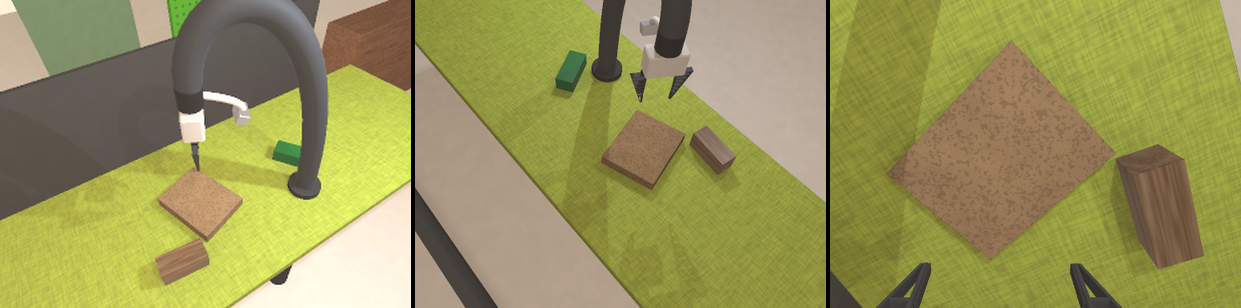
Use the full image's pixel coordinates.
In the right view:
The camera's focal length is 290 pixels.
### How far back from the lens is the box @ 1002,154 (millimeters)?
About 286 millimeters.

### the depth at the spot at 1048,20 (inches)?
About 11.1 inches.

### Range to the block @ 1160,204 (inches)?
About 11.5 inches.

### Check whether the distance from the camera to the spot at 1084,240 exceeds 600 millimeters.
No.

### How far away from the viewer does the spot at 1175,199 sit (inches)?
About 11.5 inches.

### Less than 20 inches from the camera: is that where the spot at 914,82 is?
Yes.

